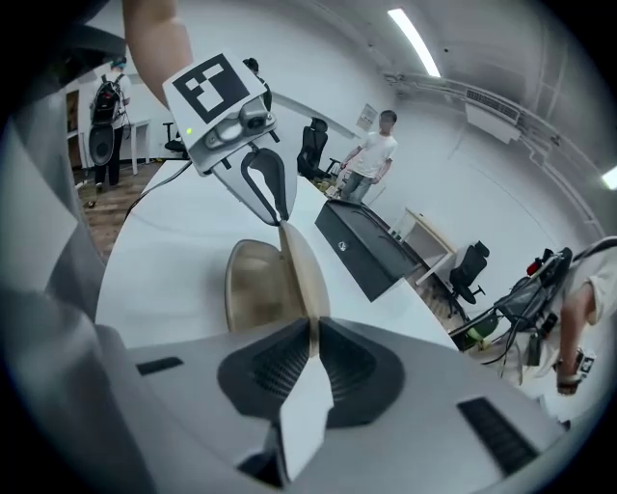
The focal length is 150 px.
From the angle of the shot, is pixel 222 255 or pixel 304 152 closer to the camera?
pixel 222 255

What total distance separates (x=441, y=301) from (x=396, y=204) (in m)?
2.192

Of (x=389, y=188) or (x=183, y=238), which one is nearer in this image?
(x=183, y=238)

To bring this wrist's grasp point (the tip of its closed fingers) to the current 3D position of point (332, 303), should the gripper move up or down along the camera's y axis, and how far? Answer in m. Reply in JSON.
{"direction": "down", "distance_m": 0.049}

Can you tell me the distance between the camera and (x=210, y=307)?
16.5 centimetres

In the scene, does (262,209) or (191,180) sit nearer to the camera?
(262,209)

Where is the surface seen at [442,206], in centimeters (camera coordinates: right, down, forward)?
(249.6, -75.1, 216.7)

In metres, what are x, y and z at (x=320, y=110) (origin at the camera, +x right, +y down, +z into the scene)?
(0.167, -2.606, 2.189)

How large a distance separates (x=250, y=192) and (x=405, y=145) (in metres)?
3.963

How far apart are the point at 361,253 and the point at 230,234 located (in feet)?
0.872

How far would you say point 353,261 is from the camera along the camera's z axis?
1.031ft

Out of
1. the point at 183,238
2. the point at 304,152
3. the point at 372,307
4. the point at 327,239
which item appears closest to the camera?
the point at 183,238

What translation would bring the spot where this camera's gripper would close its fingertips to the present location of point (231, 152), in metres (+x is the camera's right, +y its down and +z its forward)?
(-0.077, -0.152, 0.020)

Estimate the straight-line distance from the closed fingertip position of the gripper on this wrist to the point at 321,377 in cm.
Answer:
12.5

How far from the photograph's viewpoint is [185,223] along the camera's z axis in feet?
0.751

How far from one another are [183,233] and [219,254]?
3.31 inches

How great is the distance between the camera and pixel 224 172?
12.8cm

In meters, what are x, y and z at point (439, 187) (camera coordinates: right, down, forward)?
(2.466, -1.139, 2.175)

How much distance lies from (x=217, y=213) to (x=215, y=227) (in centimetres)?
4.8

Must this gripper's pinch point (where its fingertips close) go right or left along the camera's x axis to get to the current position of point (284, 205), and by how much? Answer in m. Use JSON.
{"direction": "left", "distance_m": 0.026}

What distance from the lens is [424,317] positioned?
1.024ft

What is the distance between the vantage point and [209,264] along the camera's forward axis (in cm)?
20.2

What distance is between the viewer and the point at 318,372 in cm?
15.3

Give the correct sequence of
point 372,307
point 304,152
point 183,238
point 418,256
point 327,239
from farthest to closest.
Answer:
point 418,256 > point 304,152 > point 327,239 > point 372,307 > point 183,238

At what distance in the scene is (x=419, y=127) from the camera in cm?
220.3

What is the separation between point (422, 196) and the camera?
2.474m
